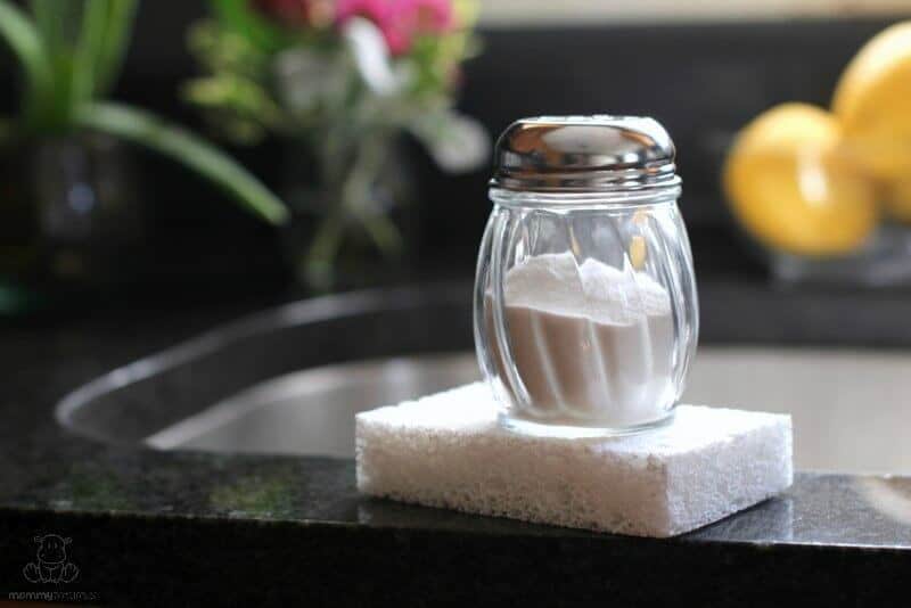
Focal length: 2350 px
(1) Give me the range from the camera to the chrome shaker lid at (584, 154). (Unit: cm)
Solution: The z-distance from the camera to the chrome shaker lid at (584, 154) is 71 cm.
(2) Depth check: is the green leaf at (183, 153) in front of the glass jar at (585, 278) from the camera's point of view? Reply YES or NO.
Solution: NO
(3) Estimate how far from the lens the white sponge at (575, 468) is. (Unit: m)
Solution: Measured from the camera, the white sponge at (575, 468) is 0.71 m away.
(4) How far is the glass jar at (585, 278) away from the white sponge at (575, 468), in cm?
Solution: Straight-line distance, the glass jar at (585, 278) to the white sponge at (575, 468): 6 cm.
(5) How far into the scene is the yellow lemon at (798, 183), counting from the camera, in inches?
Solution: Along the camera's viewing axis, the yellow lemon at (798, 183) is 47 in out.
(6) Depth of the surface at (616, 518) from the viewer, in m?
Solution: The estimated depth of the surface at (616, 518) from the camera is 0.71 m.
